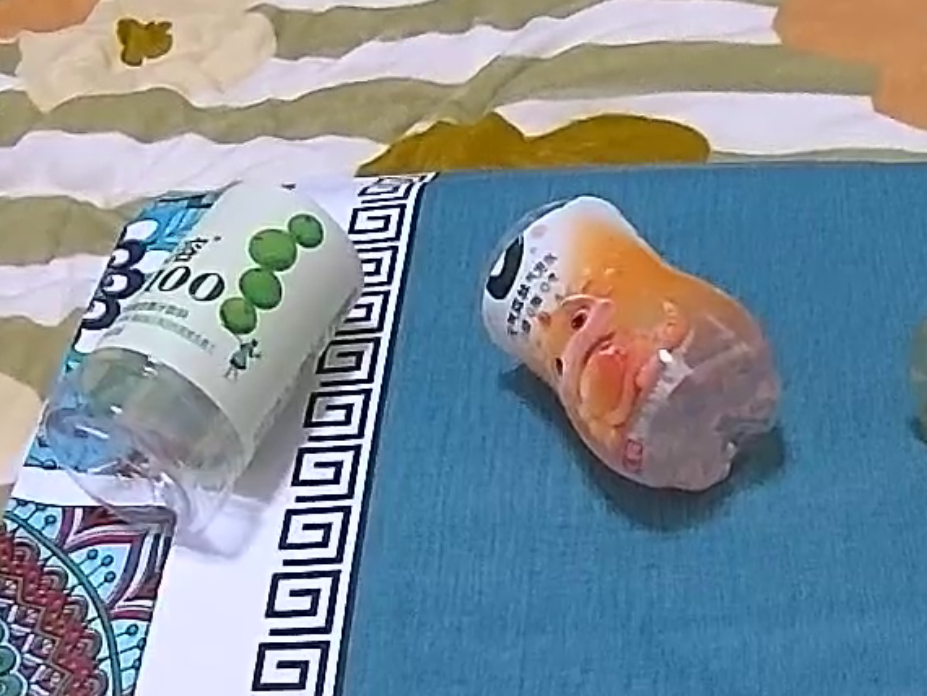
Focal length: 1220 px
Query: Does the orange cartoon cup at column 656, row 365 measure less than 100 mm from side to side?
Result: Yes
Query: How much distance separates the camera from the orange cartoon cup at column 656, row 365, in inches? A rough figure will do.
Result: 13 in
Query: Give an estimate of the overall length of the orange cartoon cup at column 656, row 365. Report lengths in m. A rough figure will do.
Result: 0.09 m
